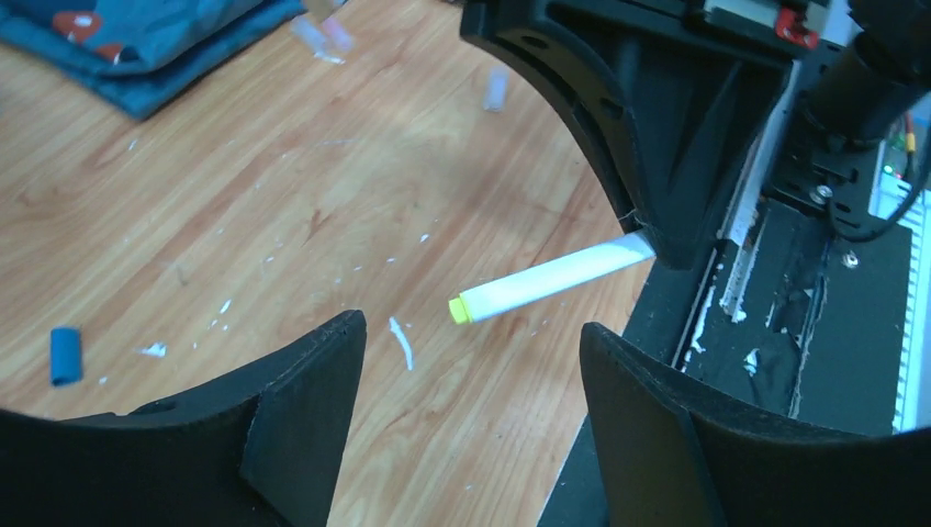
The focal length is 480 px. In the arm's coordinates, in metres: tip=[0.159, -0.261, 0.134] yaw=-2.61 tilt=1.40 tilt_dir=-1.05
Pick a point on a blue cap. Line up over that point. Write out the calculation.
Blue cap: at (66, 335)
Where the gripper would land: (464, 418)
Error right in the image ≈ -0.219 m
Error up in the image ≈ 0.034 m
Image right, in the arm's axes = (cos(yaw), sin(yaw)) = (cos(-2.61), sin(-2.61)) = (-0.862, -0.507)
Image up, in the arm's axes = (-sin(yaw), cos(yaw)) = (0.507, -0.862)
Move = error right × image right + error up × image up = -0.219 × (-0.862, -0.507) + 0.034 × (0.507, -0.862) = (0.206, 0.082) m
Target = tip + move = (0.159, -0.261) + (0.206, 0.082) = (0.365, -0.179) m
Length of the move = √(0.206² + 0.082²) = 0.222 m
Lined up already (within 0.02 m)? 0.222 ≥ 0.02, so no
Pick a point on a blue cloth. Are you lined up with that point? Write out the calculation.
Blue cloth: at (134, 46)
Where the gripper would land: (464, 418)
Error right in the image ≈ -0.223 m
Error up in the image ≈ 0.216 m
Image right, in the arm's axes = (cos(yaw), sin(yaw)) = (cos(-2.61), sin(-2.61)) = (-0.862, -0.507)
Image up, in the arm's axes = (-sin(yaw), cos(yaw)) = (0.507, -0.862)
Move = error right × image right + error up × image up = -0.223 × (-0.862, -0.507) + 0.216 × (0.507, -0.862) = (0.302, -0.073) m
Target = tip + move = (0.159, -0.261) + (0.302, -0.073) = (0.461, -0.334) m
Length of the move = √(0.302² + (-0.073)²) = 0.311 m
Lined up (within 0.02 m)? 0.311 ≥ 0.02, so no
